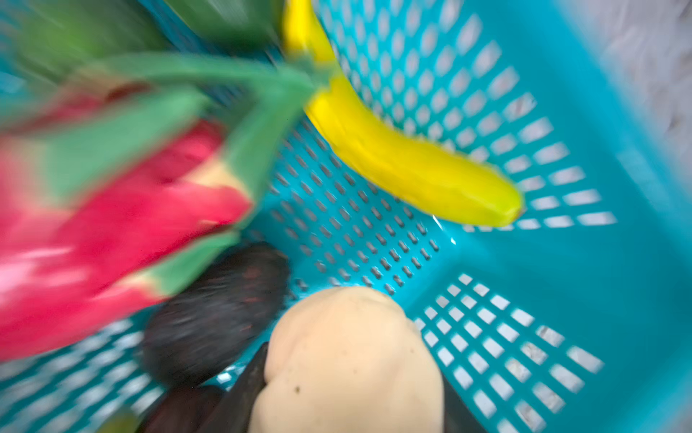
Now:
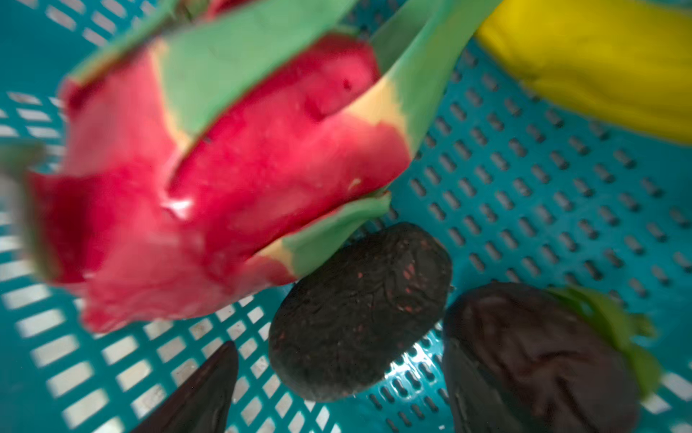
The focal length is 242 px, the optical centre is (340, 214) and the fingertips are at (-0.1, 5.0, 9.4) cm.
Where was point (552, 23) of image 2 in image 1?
[336, 120]
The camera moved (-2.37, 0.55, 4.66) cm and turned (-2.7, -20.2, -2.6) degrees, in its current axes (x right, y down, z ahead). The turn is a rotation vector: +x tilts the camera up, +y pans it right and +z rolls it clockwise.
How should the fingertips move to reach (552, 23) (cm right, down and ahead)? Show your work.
In image 1: (336, 120)
Lens distortion: small
Corrected for the turn = (336, 120) rotated by (2.7, 20.2, 2.6) degrees = (430, 102)
Parallax in x = 430 − 552 = -122 px
Pixels from centre = 430 − 340 = 90 px
Depth = (focal length × move right − pixels from centre × move ahead) ÷ parallax = (242 × (-2.37) − 90 × 4.66) ÷ (-122) = (-573.54 − 419.4) ÷ (-122) = -992.94 ÷ (-122) = 8.1 cm
Right of the camera ≈ 7.2 cm
Down from the camera ≈ -6.0 cm
From the fingertips = (right, down, depth) − fingertips = (7.2, -6.0, 8.1) − (-0.1, 5.0, 9.4) = (7.3, -11.0, -1.3) cm
Is that point where the fingertips would close? no
